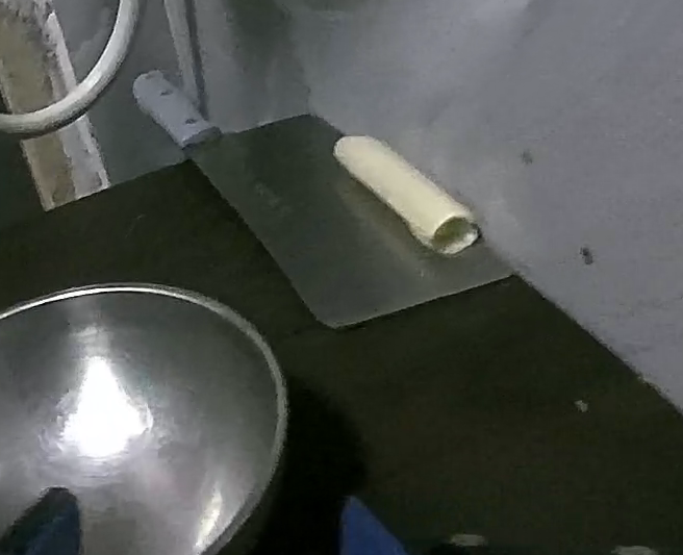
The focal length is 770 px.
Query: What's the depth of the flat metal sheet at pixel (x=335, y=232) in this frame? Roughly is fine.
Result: 13 inches
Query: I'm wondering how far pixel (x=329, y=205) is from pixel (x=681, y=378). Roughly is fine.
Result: 7 inches
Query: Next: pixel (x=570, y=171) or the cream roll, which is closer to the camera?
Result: pixel (x=570, y=171)
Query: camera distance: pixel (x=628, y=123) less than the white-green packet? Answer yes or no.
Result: I can't see the white-green packet here.
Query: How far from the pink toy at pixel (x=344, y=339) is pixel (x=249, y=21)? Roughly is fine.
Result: I don't see the pink toy anywhere in the frame.
